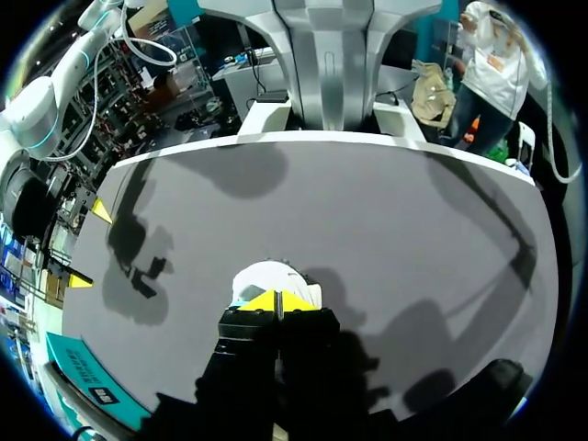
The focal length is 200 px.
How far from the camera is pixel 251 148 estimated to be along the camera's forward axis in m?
0.393

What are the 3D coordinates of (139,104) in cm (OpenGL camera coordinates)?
(-185.2, 144.1, -155.8)

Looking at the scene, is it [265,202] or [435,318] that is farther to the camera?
[265,202]

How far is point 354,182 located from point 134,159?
70.9 centimetres

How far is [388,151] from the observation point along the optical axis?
334 millimetres

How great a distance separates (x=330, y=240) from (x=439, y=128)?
1.422 m

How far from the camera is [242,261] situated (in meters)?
0.277

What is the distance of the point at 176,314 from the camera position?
248mm

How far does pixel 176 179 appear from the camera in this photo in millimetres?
392

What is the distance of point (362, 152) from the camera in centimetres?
33.9

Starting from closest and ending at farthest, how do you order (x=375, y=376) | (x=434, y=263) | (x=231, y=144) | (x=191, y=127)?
1. (x=375, y=376)
2. (x=434, y=263)
3. (x=231, y=144)
4. (x=191, y=127)

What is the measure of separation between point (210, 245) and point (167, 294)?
11.9cm

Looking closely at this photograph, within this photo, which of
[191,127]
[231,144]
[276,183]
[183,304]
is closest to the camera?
[183,304]

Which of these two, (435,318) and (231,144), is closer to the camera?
(435,318)

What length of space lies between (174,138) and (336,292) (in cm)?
241.8

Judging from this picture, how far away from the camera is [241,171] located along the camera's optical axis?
364mm

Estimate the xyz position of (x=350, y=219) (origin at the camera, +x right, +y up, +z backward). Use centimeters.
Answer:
(9.3, 0.1, -28.0)

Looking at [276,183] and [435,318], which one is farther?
[276,183]

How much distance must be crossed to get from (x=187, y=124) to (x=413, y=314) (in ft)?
8.245

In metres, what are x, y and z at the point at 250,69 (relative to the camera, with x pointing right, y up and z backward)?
(-0.193, 0.775, -0.768)

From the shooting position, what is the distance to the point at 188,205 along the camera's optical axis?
1.138 feet

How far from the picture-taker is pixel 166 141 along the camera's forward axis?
1.889 m

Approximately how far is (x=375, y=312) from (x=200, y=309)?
0.247 metres
